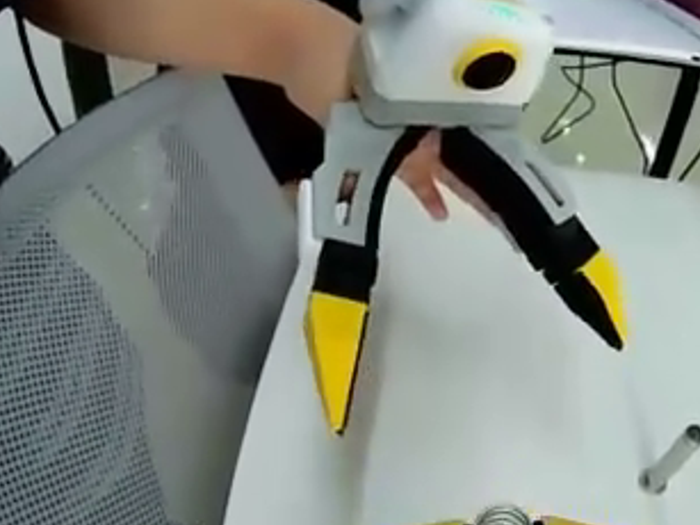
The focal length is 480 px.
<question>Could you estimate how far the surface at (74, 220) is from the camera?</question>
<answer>About 9.5 inches from the camera.</answer>
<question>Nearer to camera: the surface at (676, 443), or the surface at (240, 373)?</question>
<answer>The surface at (676, 443) is in front.</answer>
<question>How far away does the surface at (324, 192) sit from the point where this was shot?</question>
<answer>Its depth is about 7.6 inches.</answer>
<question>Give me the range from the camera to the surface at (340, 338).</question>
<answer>Maybe 6.8 inches.</answer>
